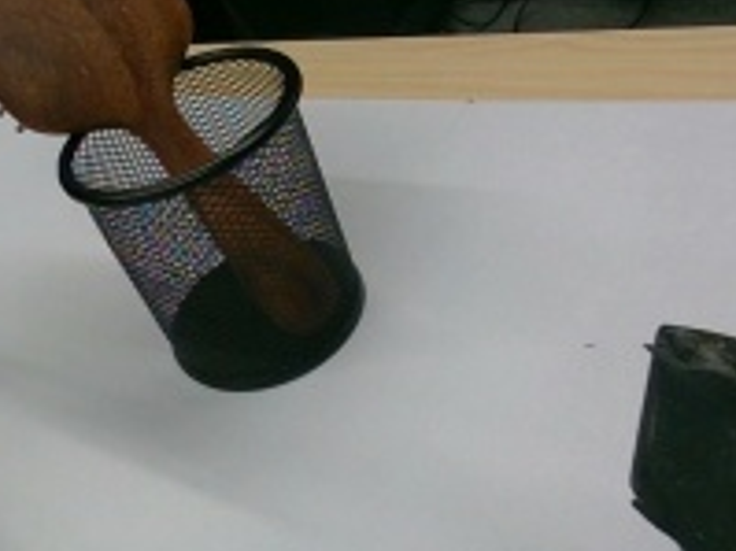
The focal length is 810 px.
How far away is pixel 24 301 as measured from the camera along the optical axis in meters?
0.386

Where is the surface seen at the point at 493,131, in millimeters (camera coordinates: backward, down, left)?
(-390, -66, -55)

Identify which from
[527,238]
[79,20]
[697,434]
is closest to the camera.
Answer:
[697,434]

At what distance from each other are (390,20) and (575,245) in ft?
4.634

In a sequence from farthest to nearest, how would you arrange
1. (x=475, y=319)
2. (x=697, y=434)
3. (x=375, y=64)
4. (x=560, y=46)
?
1. (x=375, y=64)
2. (x=560, y=46)
3. (x=475, y=319)
4. (x=697, y=434)

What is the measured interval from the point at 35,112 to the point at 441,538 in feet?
0.643

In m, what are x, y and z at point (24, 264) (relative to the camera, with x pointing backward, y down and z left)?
(-0.411, -0.007, 0.185)

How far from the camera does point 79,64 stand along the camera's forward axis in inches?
10.72

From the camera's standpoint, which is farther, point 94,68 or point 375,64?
point 375,64

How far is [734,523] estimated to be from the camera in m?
0.088

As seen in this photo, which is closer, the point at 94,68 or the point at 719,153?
the point at 94,68

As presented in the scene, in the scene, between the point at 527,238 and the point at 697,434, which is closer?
the point at 697,434

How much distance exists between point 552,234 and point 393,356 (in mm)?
80

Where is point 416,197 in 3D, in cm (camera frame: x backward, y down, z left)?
(-36.7, -3.4, -1.9)

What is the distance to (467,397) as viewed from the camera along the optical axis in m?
0.278

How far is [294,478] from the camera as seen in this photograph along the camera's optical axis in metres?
0.269

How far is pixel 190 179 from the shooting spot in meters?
0.240

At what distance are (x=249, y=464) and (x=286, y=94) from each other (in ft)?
0.416

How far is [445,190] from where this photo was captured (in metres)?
0.366

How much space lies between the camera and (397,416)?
27.9 cm

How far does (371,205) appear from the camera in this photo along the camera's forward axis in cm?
37.1

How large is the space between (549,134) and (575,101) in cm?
6.1

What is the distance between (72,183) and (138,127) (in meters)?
0.040
